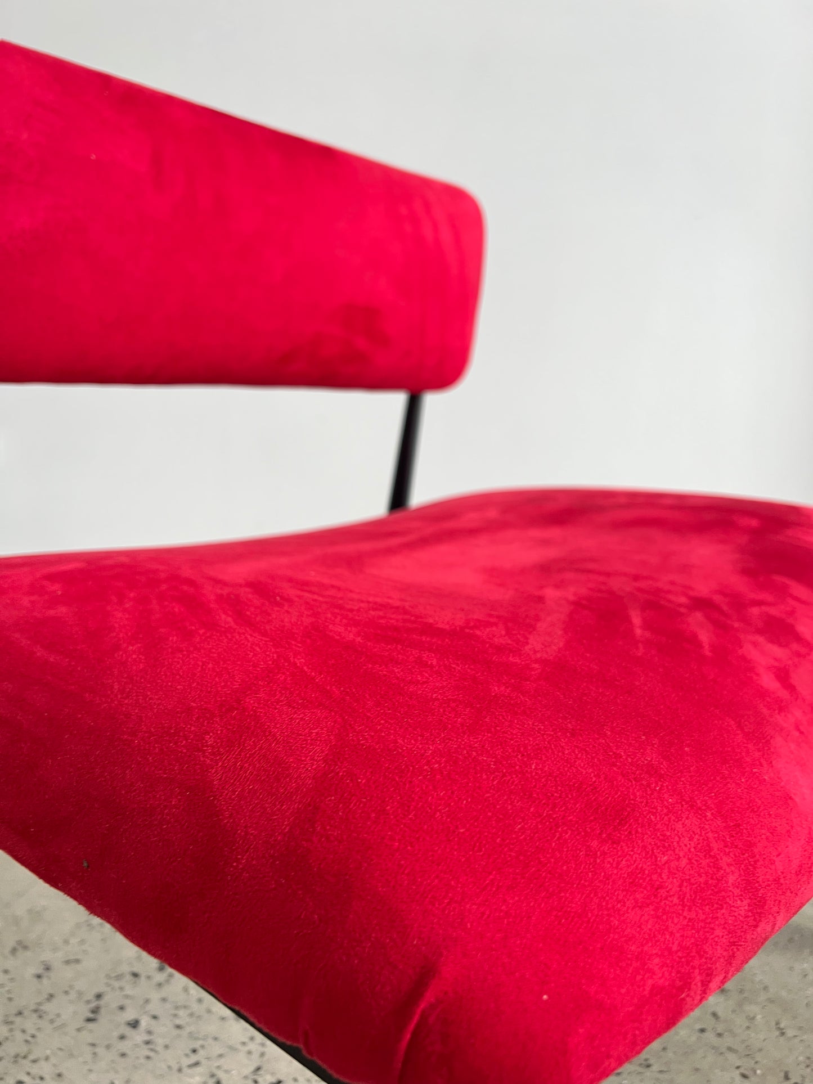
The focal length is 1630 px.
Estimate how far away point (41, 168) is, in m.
1.047
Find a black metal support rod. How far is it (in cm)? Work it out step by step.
Pixel: (407, 454)
Edges: (396, 511), (415, 394)
Span in pixels = sqrt((415 - 396)**2 + (511 - 394)**2) = 119 px
Real span ~ 10.0 cm
Distance from the camera = focal length * real span / span in pixels = 1630 * 10.0 / 119 = 137.0 cm
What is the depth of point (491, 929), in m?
0.737
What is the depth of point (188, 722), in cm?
81.1
